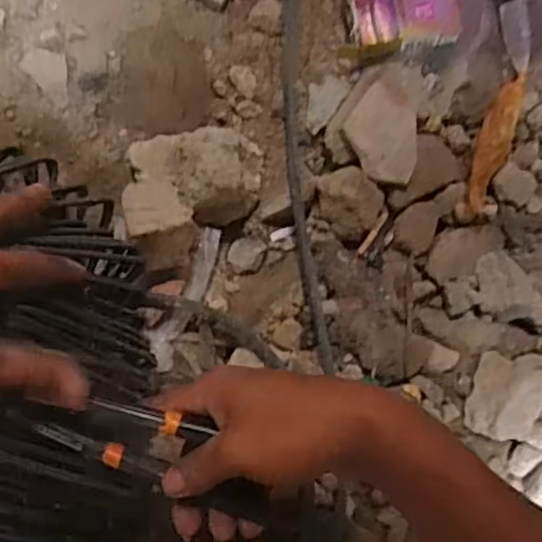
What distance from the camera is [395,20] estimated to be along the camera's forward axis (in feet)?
1.842

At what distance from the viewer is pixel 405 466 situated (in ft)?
1.065

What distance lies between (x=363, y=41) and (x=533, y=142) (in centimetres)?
17.6

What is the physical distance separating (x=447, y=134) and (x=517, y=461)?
27.9 cm

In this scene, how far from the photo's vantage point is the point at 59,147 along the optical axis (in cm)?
54.0

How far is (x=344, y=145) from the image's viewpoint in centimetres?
56.6

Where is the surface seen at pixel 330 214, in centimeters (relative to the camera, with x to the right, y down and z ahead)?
(4.8, -4.6, 56.3)

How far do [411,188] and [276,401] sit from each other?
289 millimetres

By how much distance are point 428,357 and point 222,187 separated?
218 millimetres

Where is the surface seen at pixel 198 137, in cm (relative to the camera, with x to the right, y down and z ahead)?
(-5.6, -10.2, 52.9)

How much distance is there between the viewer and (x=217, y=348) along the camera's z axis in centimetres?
54.7

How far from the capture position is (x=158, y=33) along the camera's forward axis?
528 millimetres

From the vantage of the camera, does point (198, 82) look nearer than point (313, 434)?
No

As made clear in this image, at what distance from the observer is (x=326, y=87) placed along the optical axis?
572 millimetres

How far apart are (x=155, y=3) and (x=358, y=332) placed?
1.018 feet

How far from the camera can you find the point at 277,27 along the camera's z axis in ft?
1.865

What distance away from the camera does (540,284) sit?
0.603m

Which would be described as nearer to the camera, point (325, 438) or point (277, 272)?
point (325, 438)

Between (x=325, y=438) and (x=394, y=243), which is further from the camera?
(x=394, y=243)

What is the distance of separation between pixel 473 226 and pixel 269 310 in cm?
19.2

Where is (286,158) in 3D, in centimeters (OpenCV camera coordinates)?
(1.3, -9.2, 57.0)
